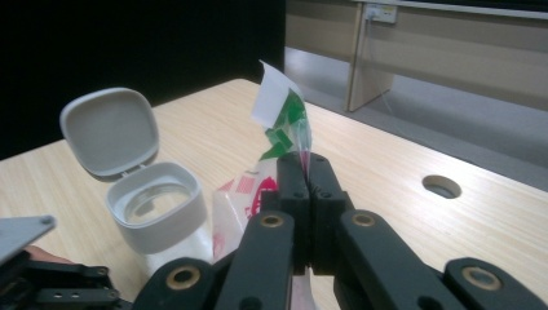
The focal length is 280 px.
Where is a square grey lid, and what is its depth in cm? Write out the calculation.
Pixel: (109, 128)
Endpoints: (93, 93), (131, 169)
Span in pixels = √((131 − 93)² + (169 − 93)²) = 85 px
Real span ≈ 7.7 cm
Depth = focal length × real span ÷ span in pixels = 280 × 7.7 ÷ 85 = 25.4 cm
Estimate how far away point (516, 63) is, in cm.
125.4
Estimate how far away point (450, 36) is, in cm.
137.1
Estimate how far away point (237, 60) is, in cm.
127.3
